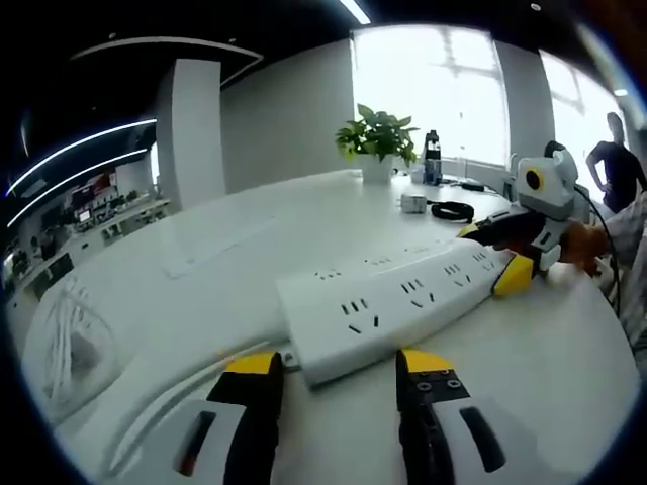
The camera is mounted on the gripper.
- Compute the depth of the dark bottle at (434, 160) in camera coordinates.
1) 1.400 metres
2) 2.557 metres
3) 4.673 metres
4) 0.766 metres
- 4)
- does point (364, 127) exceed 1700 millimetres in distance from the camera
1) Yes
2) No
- 2)
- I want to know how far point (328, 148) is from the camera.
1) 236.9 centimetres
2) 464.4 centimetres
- 1)
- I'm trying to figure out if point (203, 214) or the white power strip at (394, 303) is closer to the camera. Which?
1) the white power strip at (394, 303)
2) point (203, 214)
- 1)
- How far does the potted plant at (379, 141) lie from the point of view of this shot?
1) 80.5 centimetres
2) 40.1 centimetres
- 1)
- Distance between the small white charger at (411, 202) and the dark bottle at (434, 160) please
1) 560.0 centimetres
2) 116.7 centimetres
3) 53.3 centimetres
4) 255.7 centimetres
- 3)
